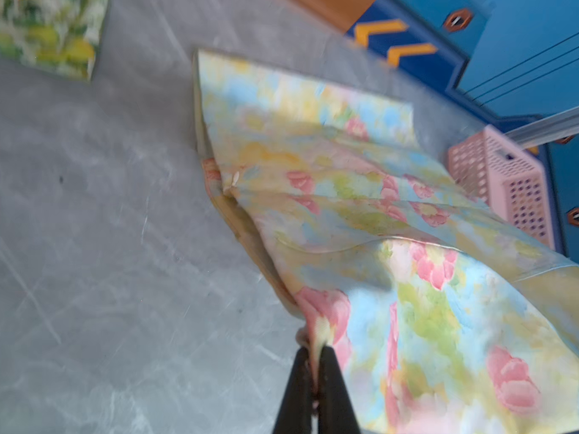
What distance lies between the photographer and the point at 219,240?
0.311m

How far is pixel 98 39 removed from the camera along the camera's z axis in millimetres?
268

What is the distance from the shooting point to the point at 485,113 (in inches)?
25.85

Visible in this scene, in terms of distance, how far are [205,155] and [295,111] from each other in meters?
0.131

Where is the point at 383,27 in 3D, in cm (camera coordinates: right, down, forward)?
(16.3, -30.5, 45.9)

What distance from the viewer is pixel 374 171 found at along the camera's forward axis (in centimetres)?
30.8

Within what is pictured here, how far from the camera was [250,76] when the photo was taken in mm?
340

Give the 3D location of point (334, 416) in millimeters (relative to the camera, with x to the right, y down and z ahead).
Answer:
(11, 43, 66)

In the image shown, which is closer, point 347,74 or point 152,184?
point 152,184

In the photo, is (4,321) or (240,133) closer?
(4,321)

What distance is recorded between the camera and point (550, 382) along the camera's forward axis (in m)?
0.160

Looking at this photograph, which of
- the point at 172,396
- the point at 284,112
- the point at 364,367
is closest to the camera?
the point at 364,367

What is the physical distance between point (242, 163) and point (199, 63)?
13.2cm

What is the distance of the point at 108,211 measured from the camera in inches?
10.57

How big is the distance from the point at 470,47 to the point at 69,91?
1.947ft

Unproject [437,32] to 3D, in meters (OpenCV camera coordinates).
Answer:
(0.258, -0.300, 0.455)

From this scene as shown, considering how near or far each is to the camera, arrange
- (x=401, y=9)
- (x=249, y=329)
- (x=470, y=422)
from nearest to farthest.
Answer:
(x=470, y=422)
(x=249, y=329)
(x=401, y=9)

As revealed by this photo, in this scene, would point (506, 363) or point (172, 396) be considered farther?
point (172, 396)

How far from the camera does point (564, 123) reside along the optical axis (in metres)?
0.624

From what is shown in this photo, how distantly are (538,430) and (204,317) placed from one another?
0.871ft

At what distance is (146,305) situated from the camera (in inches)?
10.75

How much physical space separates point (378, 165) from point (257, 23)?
238 millimetres

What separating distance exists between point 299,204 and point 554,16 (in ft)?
1.758
